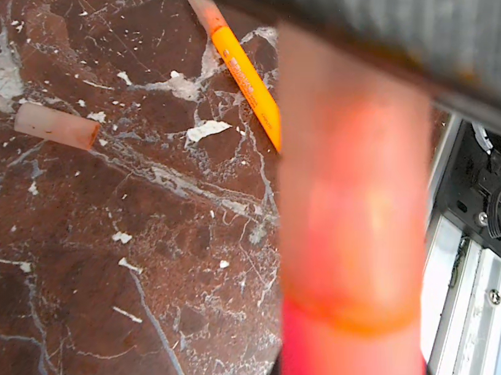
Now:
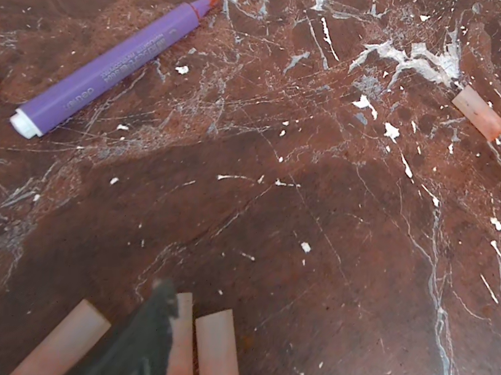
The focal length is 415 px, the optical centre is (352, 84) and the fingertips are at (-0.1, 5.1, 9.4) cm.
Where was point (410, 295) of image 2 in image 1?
out of view
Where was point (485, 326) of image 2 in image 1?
[131, 357]
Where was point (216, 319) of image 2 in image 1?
out of view
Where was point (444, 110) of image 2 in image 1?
[11, 145]
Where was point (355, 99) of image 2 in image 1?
out of view
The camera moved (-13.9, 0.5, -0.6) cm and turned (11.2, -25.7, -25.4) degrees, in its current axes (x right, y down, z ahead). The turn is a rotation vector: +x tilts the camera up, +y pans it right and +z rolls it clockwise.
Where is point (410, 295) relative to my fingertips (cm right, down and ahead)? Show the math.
Match in image 1: out of view, so can't triangulate
Depth by eye ≈ 21.8 cm
Right of the camera ≈ 3.1 cm
Down from the camera ≈ 10.4 cm
Offset = (right, down, depth) − fingertips = (3.1, 10.4, 21.8) − (-0.1, 5.1, 9.4) = (3.2, 5.3, 12.4) cm
Between the fingers? no
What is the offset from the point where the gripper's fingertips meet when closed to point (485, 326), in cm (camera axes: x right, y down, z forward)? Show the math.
Match in image 1: (131, 357)
Lens distortion: small
Without the rotation = (131, 357) rotated by (-11.2, 25.7, 25.4) degrees = (215, 341)
Parallax in x = 215 − 485 = -270 px
Pixels from centre = 215 − 352 = -137 px
Depth = (focal length × move right − pixels from centre × move ahead) / parallax = (415 × (-13.9) − (-137) × (-0.6)) / (-270) = (-5768.5 − 82.2) / (-270) = -5850.7 / (-270) = 21.7 cm
Right of the camera ≈ 7.0 cm
Down from the camera ≈ 11.9 cm
Offset = (right, down, depth) − fingertips = (7.0, 11.9, 21.7) − (-0.1, 5.1, 9.4) = (7.1, 6.8, 12.3) cm
Between the fingers? no
